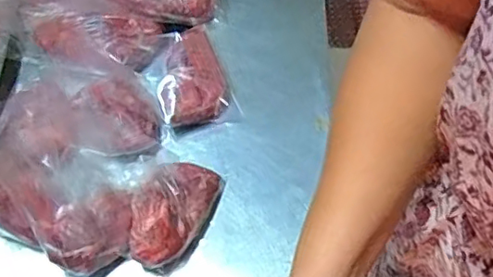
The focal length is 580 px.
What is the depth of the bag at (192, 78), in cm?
71.9
